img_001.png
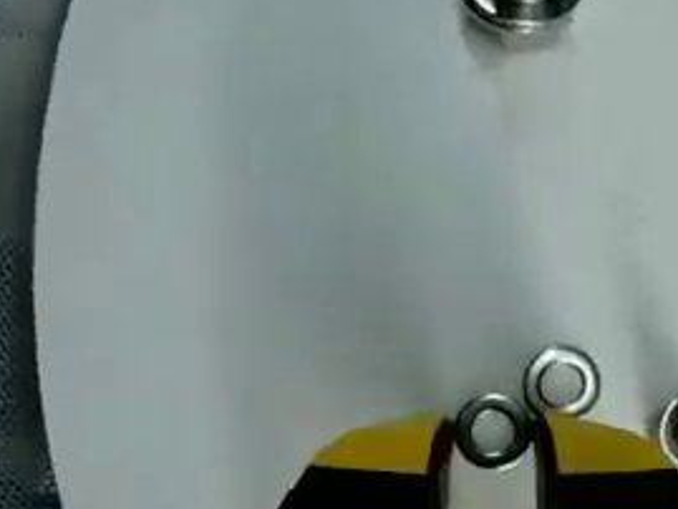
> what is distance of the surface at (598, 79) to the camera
about 137 mm
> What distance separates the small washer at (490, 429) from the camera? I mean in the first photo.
about 124 mm
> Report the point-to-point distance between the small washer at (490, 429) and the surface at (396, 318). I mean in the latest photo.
about 37 mm
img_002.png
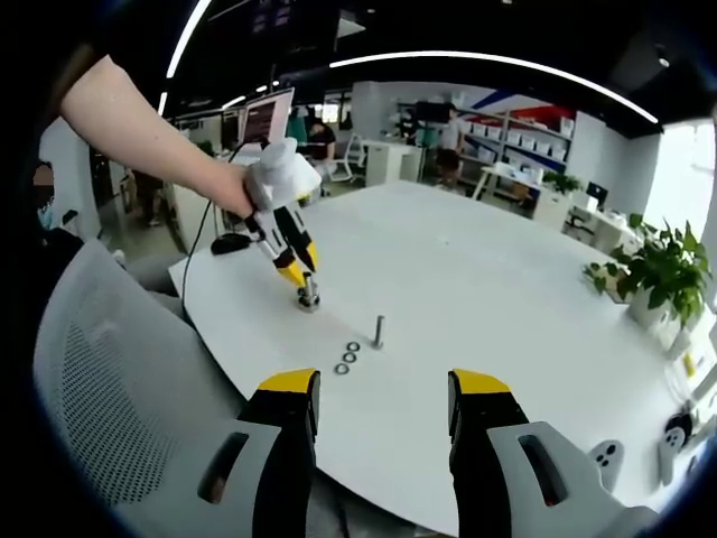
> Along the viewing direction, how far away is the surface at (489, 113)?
about 4258 mm
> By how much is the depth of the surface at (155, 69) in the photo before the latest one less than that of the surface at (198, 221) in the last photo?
1459 mm
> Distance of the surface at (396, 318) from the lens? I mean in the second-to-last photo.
about 136 mm
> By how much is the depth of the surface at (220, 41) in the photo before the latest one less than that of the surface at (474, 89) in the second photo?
3984 mm
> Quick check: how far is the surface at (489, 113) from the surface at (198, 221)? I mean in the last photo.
about 5927 mm
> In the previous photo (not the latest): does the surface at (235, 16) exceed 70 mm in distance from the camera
yes
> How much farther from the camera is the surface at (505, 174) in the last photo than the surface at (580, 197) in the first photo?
2455 mm
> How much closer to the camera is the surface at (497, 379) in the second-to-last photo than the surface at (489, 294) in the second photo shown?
330 mm
